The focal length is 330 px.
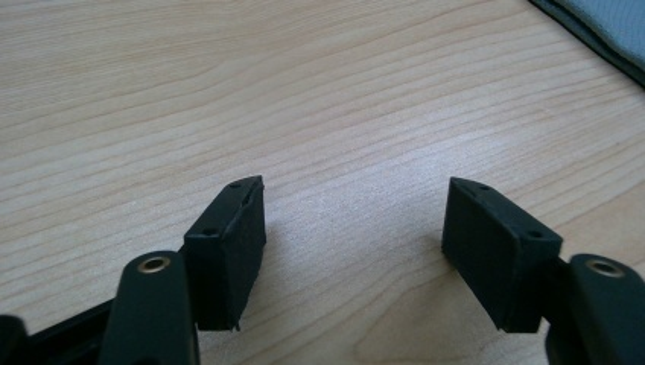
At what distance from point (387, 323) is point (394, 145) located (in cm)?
6.4

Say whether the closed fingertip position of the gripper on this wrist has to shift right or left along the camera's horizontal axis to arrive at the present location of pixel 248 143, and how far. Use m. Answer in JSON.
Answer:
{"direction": "left", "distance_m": 0.038}

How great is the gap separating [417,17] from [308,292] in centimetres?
14.6

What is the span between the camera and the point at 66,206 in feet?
0.373

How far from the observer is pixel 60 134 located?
0.130 meters

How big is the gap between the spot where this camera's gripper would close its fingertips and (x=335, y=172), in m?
0.014

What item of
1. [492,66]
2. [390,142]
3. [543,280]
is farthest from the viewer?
[492,66]

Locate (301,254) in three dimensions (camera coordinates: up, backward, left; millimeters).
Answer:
(-23, -105, 7)

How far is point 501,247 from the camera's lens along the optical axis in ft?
0.220

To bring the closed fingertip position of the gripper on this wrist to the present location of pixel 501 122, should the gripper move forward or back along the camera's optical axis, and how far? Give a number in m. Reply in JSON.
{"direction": "forward", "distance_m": 0.019}

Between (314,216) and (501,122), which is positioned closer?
(314,216)

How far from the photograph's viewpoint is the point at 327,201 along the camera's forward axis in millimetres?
115

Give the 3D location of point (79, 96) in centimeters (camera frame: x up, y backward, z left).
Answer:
(3.7, -14.0, 10.4)

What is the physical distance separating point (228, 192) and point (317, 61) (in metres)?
0.092

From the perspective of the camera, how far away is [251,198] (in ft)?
0.270

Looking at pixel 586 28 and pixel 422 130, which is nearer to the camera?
pixel 422 130

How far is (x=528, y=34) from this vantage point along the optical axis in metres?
0.161

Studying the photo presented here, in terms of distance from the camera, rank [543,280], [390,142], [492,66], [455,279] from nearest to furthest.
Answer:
[543,280] → [455,279] → [390,142] → [492,66]

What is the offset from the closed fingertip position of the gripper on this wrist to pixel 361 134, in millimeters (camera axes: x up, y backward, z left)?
(26, -16, -6)

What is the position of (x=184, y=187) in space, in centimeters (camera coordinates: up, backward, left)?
(-0.2, -11.7, 4.9)

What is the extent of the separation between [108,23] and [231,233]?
0.528 ft

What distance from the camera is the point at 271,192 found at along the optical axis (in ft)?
0.382

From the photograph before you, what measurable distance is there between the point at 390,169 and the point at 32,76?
6.36 inches

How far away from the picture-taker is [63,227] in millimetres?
110

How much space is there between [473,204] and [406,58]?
0.098m

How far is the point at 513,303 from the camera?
0.065m

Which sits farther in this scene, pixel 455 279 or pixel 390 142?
pixel 390 142
